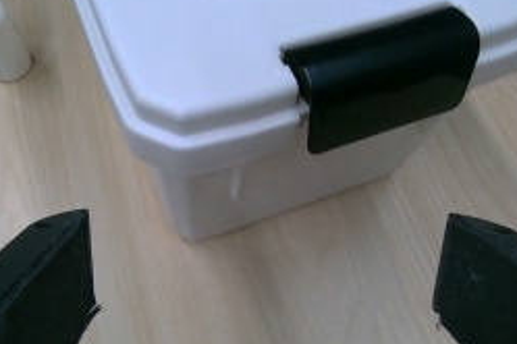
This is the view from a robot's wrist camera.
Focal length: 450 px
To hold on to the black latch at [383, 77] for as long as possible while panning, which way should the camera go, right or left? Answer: right
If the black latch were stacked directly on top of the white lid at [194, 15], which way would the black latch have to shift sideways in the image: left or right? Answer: left
